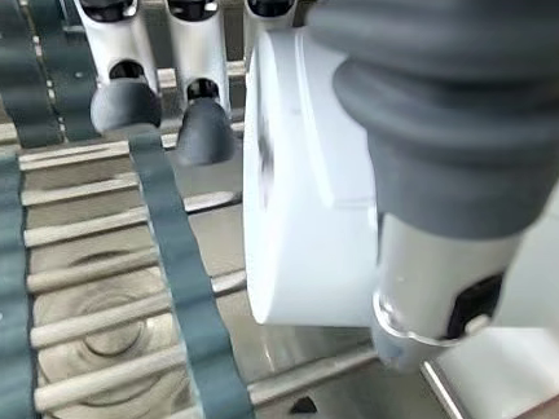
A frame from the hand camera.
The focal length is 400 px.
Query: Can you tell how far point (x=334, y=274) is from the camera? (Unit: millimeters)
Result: 86 millimeters
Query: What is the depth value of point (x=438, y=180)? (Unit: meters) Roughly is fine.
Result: 0.05 meters
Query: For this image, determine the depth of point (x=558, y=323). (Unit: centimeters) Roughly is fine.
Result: 10 centimeters
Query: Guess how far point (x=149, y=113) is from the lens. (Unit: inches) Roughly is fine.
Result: 5 inches
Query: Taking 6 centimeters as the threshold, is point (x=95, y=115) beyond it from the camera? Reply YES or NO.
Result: YES
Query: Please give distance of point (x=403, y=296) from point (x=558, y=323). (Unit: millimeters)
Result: 50 millimeters
